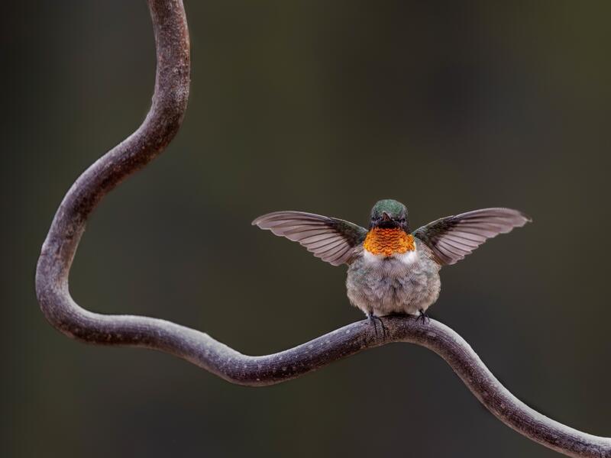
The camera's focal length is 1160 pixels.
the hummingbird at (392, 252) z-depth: 39.7 cm.
